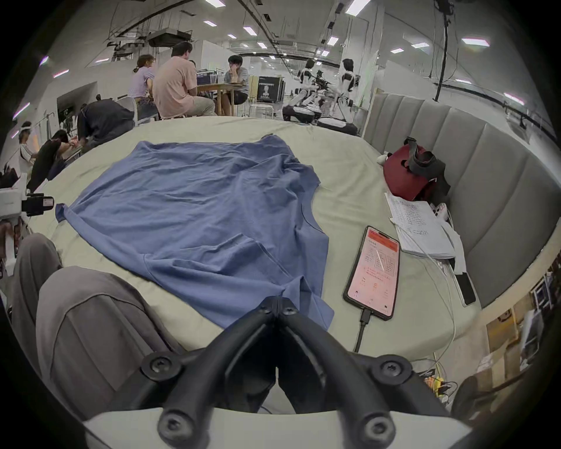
From the lens, the spot at (400,160) is about 41.7 cm away.
The estimated distance from the spot at (382,244) to the spot at (158,115) is 244.9 cm.
A straight line from the spot at (385,259) to the spot at (387,338) would be 12.7 cm long.
From the viewpoint of this photo, the spot at (387,338) is 15.0 cm away.
Along the camera's viewing axis, the spot at (242,288) is 17.8 cm out.
Relative to the camera, the spot at (158,115) sits at a depth of 138.2 cm.
